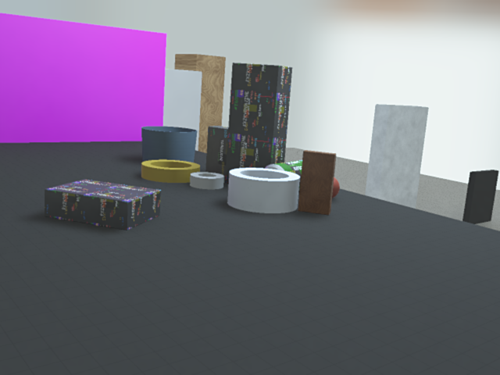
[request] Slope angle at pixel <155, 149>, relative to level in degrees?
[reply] 86
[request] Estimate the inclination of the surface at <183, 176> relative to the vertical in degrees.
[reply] 0
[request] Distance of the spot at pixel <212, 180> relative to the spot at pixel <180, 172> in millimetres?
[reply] 71
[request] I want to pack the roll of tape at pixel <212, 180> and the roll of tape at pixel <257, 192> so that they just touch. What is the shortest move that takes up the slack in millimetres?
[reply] 69
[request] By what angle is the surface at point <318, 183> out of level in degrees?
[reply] 90
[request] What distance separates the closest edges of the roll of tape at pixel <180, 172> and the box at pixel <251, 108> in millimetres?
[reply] 50
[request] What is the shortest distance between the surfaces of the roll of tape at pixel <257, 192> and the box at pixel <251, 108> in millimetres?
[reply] 69
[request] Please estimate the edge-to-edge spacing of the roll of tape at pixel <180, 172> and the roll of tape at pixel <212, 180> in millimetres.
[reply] 10
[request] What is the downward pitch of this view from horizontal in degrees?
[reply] 11
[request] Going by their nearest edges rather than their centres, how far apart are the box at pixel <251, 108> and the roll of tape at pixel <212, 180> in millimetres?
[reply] 21
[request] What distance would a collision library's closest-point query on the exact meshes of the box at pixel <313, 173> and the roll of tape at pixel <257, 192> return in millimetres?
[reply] 5
